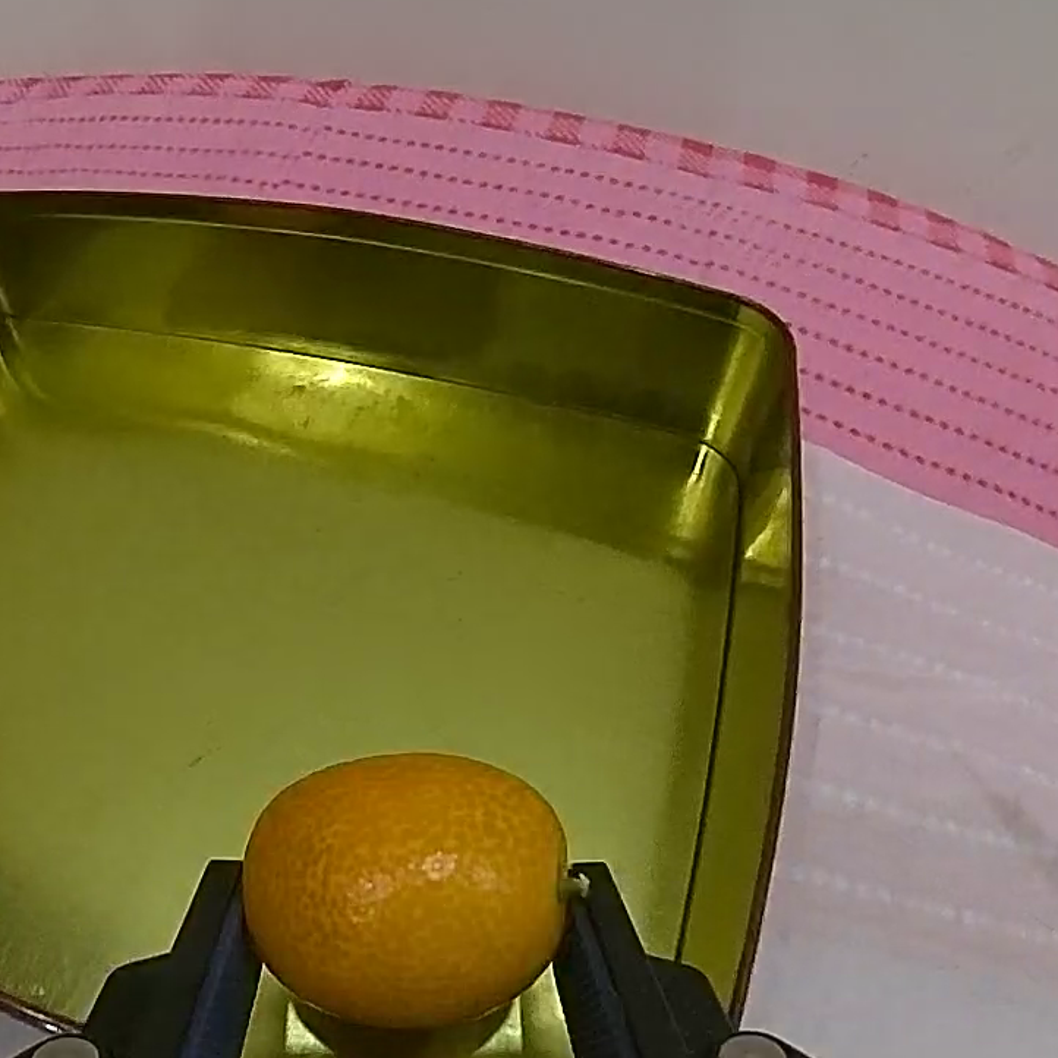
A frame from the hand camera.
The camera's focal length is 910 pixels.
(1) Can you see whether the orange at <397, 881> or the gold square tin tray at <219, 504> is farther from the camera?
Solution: The gold square tin tray
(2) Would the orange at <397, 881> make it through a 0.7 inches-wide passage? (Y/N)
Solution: N
